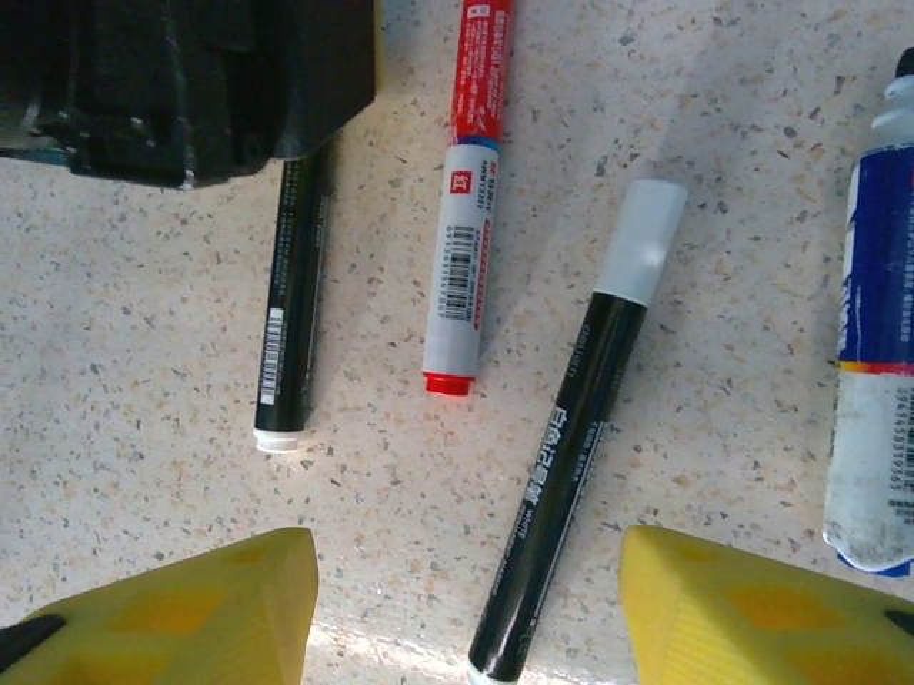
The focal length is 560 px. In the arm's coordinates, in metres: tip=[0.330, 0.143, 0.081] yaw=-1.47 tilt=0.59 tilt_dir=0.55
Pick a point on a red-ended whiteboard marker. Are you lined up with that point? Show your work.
Red-ended whiteboard marker: at (471, 163)
Spot straight below the gripper: (527, 492)
Error right in the picture ~ -0.012 m
Error up in the picture ~ 0.090 m
Picture right, in the arm's axes = (cos(yaw), sin(yaw)) = (cos(-1.47), sin(-1.47)) = (0.101, -0.995)
Picture up, in the arm's axes = (-sin(yaw), cos(yaw)) = (0.995, 0.101)
Move = error right * picture right + error up * picture up = -0.012 * (0.101, -0.995) + 0.090 * (0.995, 0.101) = (0.088, 0.021) m
Target = tip + move = (0.330, 0.143) + (0.088, 0.021) = (0.418, 0.164) m
Length of the move = sqrt(0.088**2 + 0.021**2) = 0.090 m
Lined up (within 0.02 m)? 0.090 >= 0.02, so no
